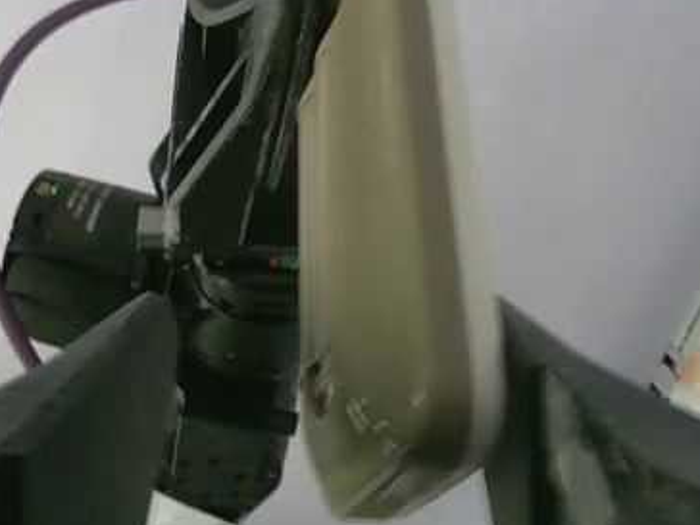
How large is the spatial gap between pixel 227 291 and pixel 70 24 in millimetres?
481

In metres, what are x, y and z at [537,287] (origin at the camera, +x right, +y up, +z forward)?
(0.169, -0.022, 0.763)

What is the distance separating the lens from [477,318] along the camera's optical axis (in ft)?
0.374

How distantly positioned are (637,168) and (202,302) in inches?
21.04

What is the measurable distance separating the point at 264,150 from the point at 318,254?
49mm

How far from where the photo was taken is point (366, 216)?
0.132 metres

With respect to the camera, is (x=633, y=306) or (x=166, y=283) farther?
(x=633, y=306)

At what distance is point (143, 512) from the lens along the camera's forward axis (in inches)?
4.94

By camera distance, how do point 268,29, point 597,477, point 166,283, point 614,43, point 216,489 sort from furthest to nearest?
point 614,43, point 216,489, point 166,283, point 268,29, point 597,477

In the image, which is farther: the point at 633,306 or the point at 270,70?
the point at 633,306

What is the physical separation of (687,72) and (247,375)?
21.39 inches

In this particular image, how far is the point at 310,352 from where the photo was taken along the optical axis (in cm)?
14.6

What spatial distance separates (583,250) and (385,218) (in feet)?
2.165

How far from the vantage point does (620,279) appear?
76.5 cm

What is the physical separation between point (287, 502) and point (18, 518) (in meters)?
0.780

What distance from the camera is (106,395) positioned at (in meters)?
0.103

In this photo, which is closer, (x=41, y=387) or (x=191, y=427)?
(x=41, y=387)

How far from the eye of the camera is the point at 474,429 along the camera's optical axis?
0.110 metres

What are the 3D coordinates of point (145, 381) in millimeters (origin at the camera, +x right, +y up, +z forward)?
(-31, -18, 125)

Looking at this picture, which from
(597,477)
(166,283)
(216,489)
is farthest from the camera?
(216,489)

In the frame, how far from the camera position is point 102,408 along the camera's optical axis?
0.102m

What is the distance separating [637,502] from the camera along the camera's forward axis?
71mm

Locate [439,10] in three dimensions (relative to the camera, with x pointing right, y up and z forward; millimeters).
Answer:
(15, 44, 142)
